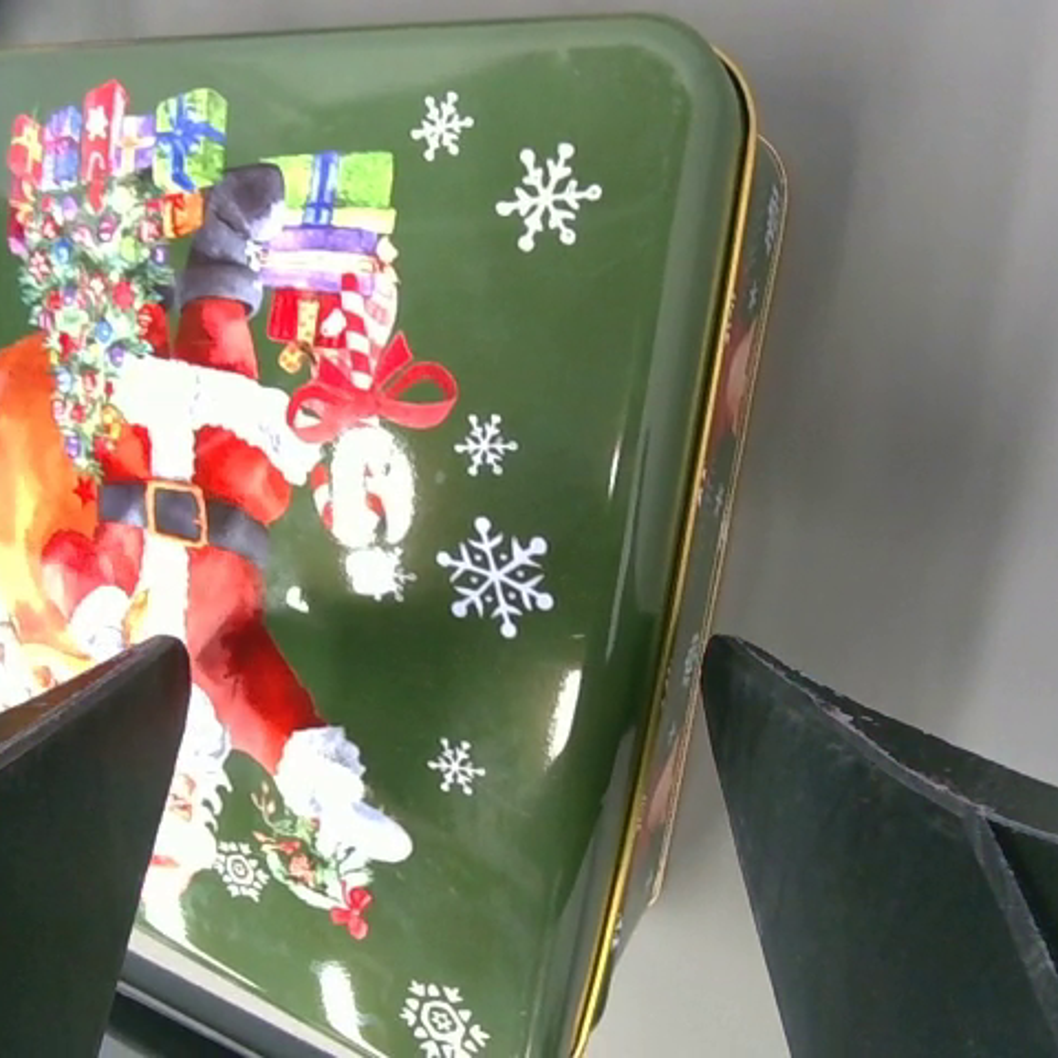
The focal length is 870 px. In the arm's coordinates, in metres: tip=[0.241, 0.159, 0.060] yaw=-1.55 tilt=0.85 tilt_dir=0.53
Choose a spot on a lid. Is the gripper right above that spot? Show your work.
Lid: pixel (433, 457)
Going straight down, the gripper lands at: (443, 653)
Error right in the picture ≈ 0.008 m
Error up in the picture ≈ 0.035 m
Picture right, in the arm's axes = (cos(yaw), sin(yaw)) = (cos(-1.55), sin(-1.55)) = (0.021, -1.000)
Picture up, in the arm's axes = (-sin(yaw), cos(yaw)) = (1.000, 0.021)
Move = error right · picture right + error up · picture up = 0.008 · (0.021, -1.000) + 0.035 · (1.000, 0.021) = (0.035, -0.007) m
New position = tip + move = (0.241, 0.159) + (0.035, -0.007) = (0.276, 0.152) m
Distance to move = √(0.035² + (-0.007)²) = 0.036 m
Lined up (within 0.02 m)? 0.036 ≥ 0.02, so no
